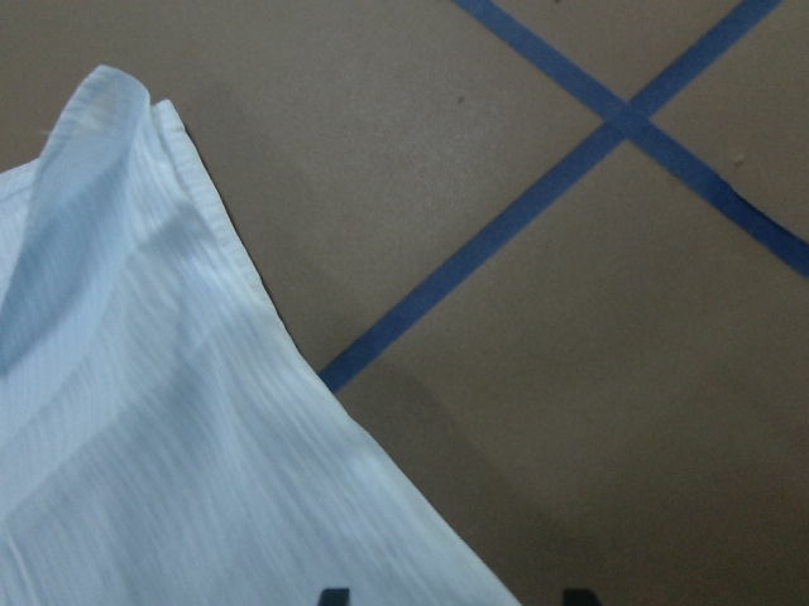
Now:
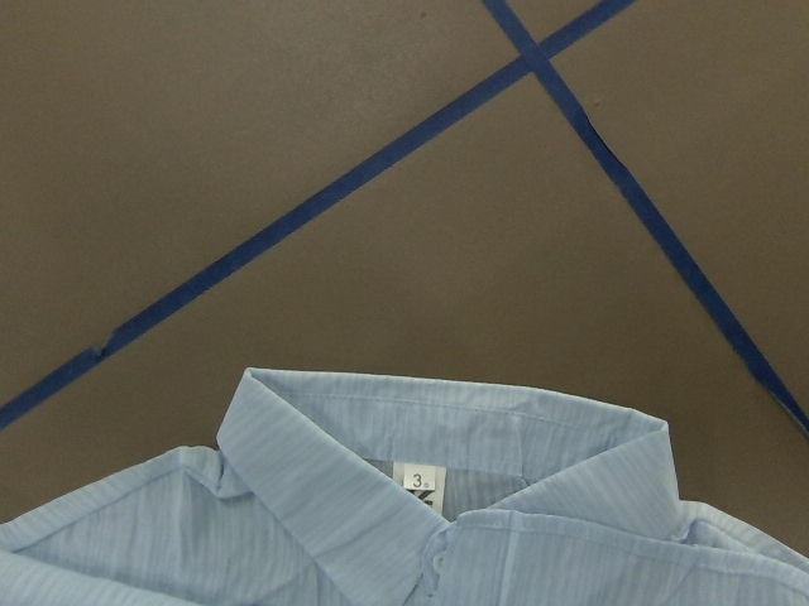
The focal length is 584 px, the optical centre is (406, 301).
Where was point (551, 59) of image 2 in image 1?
[652, 118]
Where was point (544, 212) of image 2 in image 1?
[691, 337]
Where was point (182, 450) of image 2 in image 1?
out of view
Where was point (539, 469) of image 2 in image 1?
out of view
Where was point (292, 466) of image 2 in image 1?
out of view
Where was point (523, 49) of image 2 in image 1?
[608, 113]
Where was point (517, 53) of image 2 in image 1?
[599, 120]
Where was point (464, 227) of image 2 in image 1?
[565, 377]
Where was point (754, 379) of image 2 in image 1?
out of view
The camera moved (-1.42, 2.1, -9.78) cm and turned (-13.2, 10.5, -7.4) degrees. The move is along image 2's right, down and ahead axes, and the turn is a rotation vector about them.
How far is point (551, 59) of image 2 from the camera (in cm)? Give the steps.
In image 1: (652, 118)
Lens distortion: small
With the camera's turn undone = (652, 118) rotated by (13.2, -10.5, 7.4) degrees = (581, 3)
Disparity in y = 3 - 59 = -56 px
Pixels from centre = 3 - 301 = -298 px
Depth = (focal length * move down - pixels from centre * move ahead) / disparity = (584 * 2.1 - (-298) * (-9.78)) / (-56) = (1226.4 - 2914.44) / (-56) = -1688.04 / (-56) = 30.1 cm
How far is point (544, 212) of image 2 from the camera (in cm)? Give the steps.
In image 1: (691, 337)
Lens distortion: small
With the camera's turn undone = (691, 337) rotated by (13.2, -10.5, 7.4) degrees = (571, 231)
Disparity in x = 571 - 544 = 27 px
Pixels from centre = 571 - 406 = 165 px
Depth = (focal length * move right - pixels from centre * move ahead) / disparity = (584 * (-1.42) - 165 * (-9.78)) / 27 = (-829.28 - (-1613.7)) / 27 = 784.42 / 27 = 29.1 cm
